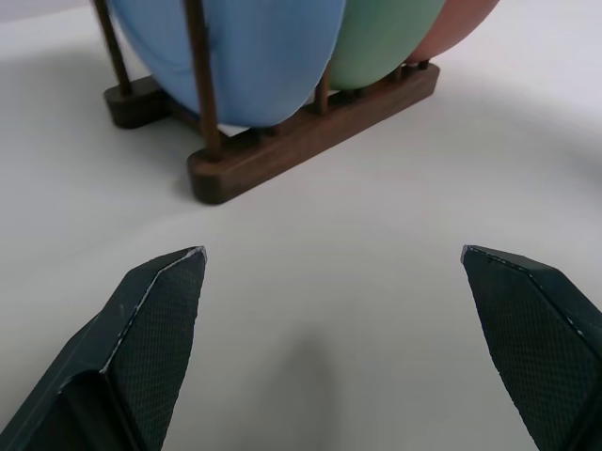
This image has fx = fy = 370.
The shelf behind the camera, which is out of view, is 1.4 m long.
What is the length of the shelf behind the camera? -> 1.4 m
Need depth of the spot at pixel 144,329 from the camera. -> 6.6 cm
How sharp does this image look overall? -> It looks rather soft and slightly blurry, with little fine detail.
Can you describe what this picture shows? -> Blue, green and reddish plates stand in a dark wooden rack on a pale surface, with two dark gripper fingers in the foreground.
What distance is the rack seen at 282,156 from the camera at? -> 21.5 cm
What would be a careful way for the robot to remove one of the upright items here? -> Grip it gently by its rim and lift it straight up so it doesn't knock its neighbours.
